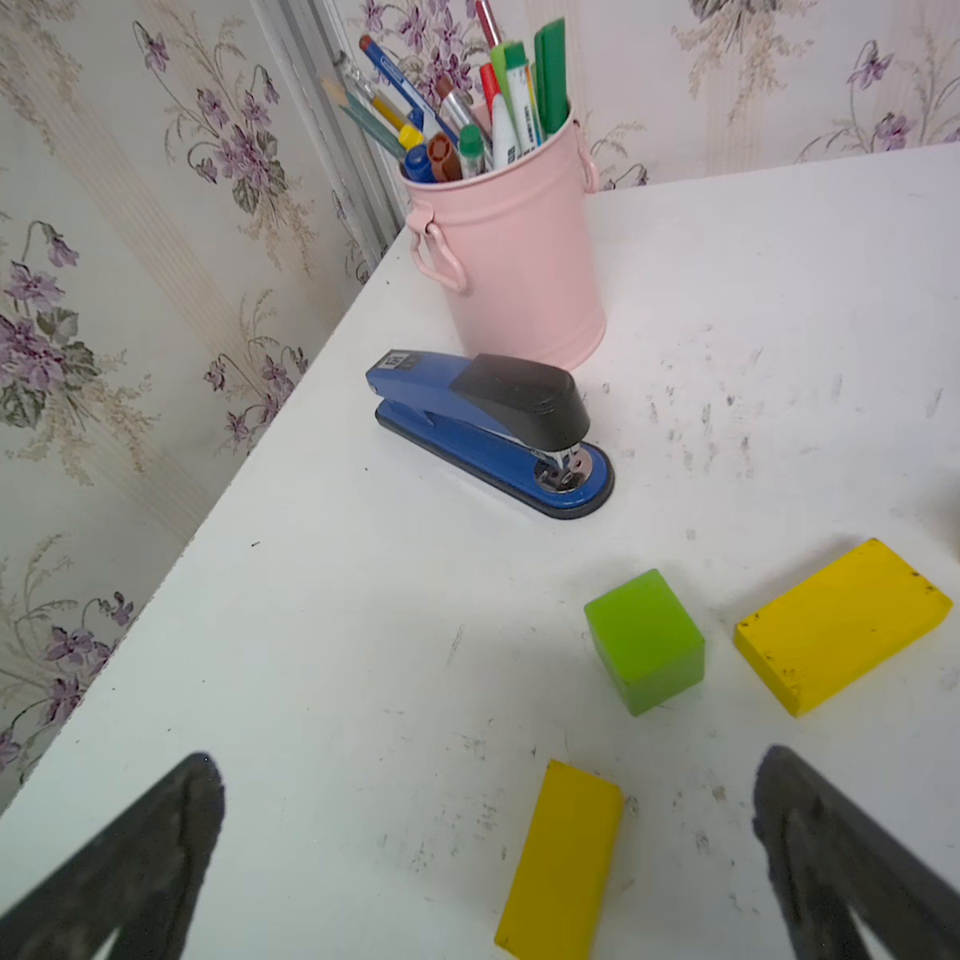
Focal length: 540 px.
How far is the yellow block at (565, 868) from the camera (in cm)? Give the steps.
Actual size ≈ 2.6 cm
Edge pixels: (521, 855), (606, 881)
Apparent size = √((606 - 521)² + (881 - 855)²) = 89 px
Depth = focal length × actual size / apparent size = 540 × 2.6 / 89 = 15.8 cm
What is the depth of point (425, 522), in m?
0.276
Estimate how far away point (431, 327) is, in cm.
38.7
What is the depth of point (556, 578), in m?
0.235
